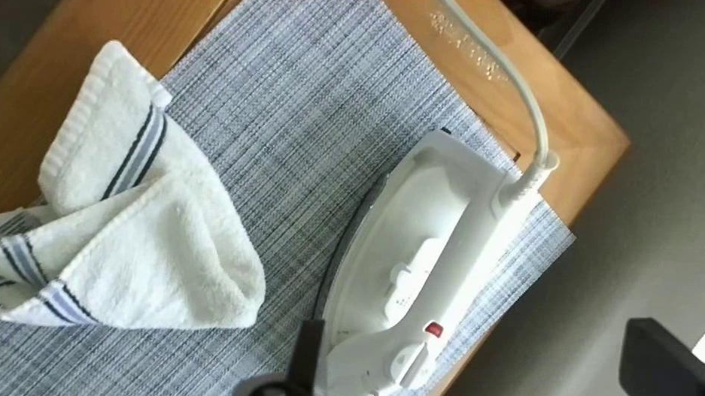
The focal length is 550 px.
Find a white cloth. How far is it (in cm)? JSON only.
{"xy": [130, 256], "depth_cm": 36.2}
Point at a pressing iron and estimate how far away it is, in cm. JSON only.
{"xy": [438, 222], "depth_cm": 39.7}
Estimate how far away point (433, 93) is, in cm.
44.0
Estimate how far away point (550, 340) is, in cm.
51.2
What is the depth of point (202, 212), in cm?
37.5
